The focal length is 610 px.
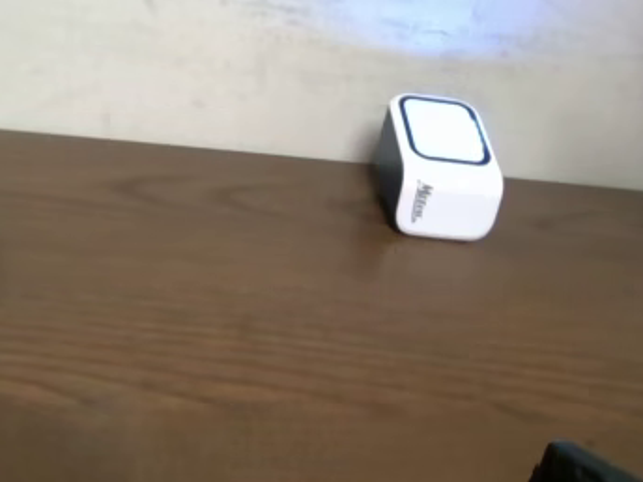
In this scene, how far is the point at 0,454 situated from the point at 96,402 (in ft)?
0.177

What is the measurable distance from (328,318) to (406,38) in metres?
0.311

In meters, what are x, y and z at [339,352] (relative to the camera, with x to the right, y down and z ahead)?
(0.010, 0.070, 0.385)

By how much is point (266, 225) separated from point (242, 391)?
0.191 meters

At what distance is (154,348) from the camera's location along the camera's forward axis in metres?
0.349

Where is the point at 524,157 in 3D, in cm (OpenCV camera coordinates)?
(21.2, -8.8, 68.7)

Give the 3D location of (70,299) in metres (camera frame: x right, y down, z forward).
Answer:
(-0.161, 0.038, 0.368)

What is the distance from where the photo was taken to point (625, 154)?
710 mm

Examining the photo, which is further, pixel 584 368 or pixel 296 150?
pixel 296 150

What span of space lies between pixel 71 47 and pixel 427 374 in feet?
1.365

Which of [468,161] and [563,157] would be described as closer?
[468,161]

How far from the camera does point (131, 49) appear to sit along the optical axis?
0.544m

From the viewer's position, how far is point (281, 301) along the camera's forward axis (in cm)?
41.7

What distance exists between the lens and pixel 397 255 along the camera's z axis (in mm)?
504

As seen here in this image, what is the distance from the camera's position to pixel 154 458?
285mm

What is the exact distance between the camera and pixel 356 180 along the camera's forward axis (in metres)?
0.613

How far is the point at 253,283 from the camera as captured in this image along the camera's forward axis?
0.427 metres

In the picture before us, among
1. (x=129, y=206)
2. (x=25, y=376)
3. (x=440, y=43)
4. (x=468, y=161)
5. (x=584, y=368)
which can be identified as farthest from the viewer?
(x=440, y=43)

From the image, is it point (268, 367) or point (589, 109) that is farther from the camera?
point (589, 109)

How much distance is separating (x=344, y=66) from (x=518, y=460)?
1.279 feet

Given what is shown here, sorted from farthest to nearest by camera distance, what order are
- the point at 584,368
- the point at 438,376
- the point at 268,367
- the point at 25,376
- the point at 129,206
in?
1. the point at 129,206
2. the point at 584,368
3. the point at 438,376
4. the point at 268,367
5. the point at 25,376

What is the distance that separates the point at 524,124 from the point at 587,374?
1.049ft

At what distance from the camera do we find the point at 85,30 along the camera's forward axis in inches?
20.74
